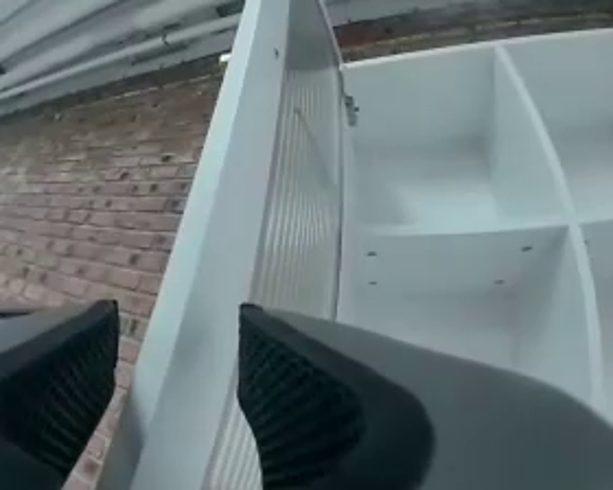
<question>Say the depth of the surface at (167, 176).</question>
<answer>96.1 centimeters</answer>
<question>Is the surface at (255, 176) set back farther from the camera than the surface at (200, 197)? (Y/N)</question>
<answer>Y</answer>
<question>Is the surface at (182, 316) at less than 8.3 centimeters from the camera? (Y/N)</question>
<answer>N</answer>
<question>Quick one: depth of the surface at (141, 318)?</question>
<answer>77.9 centimeters</answer>
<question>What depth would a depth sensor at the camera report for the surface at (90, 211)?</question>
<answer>96.2 centimeters</answer>
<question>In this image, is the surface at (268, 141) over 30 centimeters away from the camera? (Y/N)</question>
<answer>N</answer>
